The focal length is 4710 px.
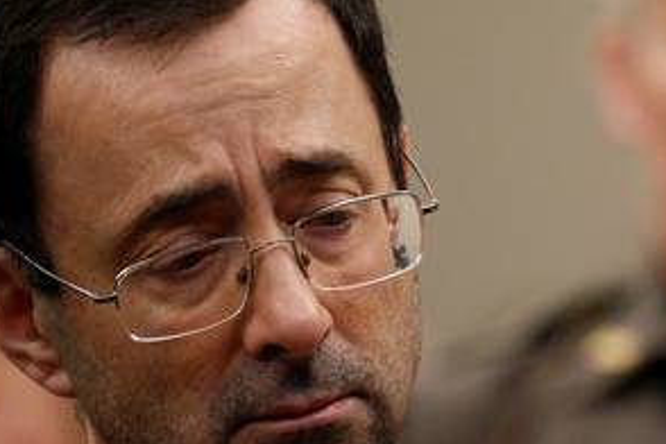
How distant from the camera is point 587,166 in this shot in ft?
50.3

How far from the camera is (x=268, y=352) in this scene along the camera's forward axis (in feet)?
16.3

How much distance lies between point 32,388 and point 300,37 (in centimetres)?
576

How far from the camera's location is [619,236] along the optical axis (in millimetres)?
15247

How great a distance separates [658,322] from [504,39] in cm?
505

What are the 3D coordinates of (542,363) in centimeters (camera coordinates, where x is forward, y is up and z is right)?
(1058, -32, 47)

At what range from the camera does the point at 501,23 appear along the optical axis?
15.6 m

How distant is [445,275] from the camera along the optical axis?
1531cm

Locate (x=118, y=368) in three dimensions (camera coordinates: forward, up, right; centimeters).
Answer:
(514, -16, -23)

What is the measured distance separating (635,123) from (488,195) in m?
4.37

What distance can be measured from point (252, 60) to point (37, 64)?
260mm

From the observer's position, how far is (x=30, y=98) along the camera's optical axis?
203 inches

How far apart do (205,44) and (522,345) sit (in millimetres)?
5713

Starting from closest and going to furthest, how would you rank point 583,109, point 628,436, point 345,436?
point 345,436 < point 628,436 < point 583,109

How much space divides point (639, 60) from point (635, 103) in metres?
0.23

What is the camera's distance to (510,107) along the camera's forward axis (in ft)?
50.6

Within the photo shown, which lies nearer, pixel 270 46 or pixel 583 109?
pixel 270 46

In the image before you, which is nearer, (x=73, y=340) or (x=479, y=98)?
(x=73, y=340)

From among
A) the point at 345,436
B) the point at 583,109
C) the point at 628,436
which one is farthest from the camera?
the point at 583,109

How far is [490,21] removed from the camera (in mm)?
15587

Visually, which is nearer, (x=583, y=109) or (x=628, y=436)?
(x=628, y=436)

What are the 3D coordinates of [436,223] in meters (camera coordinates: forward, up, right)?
(15.04, 0.00, 0.33)

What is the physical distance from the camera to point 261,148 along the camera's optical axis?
498cm
